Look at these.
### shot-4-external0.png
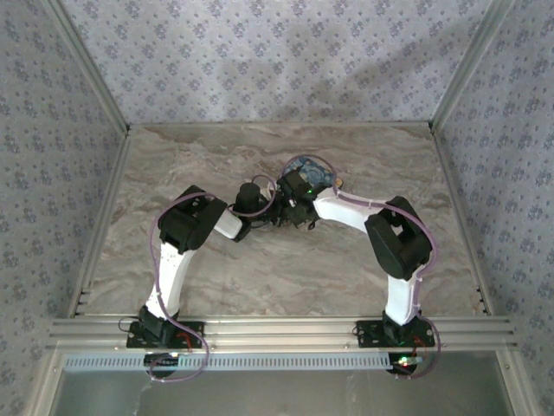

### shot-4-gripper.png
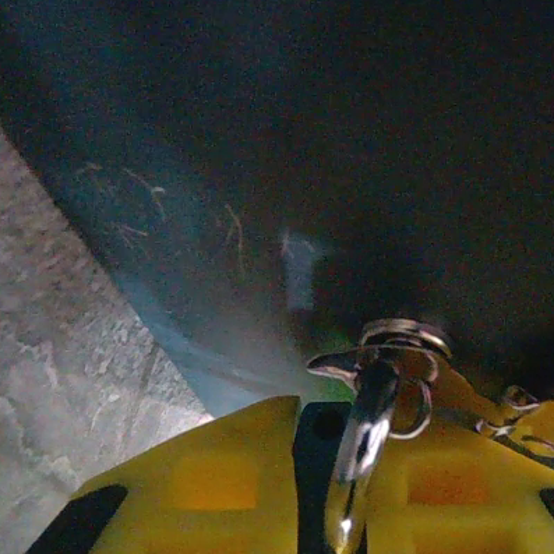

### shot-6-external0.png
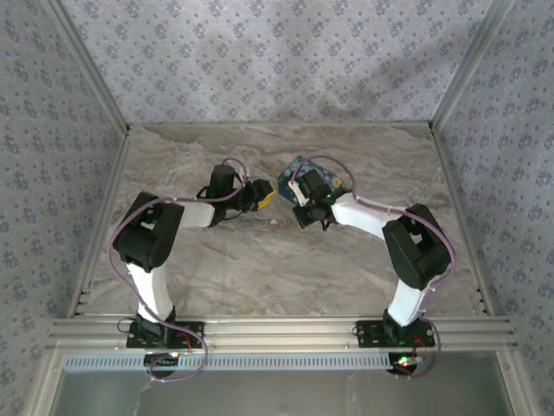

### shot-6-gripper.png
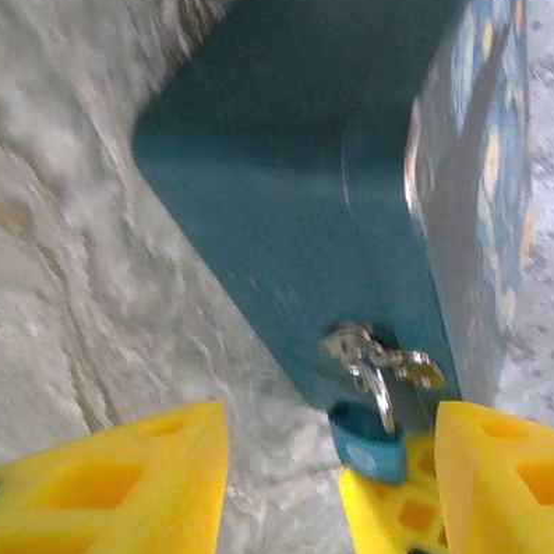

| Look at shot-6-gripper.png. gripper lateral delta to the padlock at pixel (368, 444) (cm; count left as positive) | -1.2 |
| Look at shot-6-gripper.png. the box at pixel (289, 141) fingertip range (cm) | 5.6 |
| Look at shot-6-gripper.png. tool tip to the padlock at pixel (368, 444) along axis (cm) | 5.4 |
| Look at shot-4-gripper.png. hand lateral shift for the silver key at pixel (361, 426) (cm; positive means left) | -0.3 |
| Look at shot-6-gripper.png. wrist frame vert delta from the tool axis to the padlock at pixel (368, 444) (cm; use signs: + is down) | +6.2 |
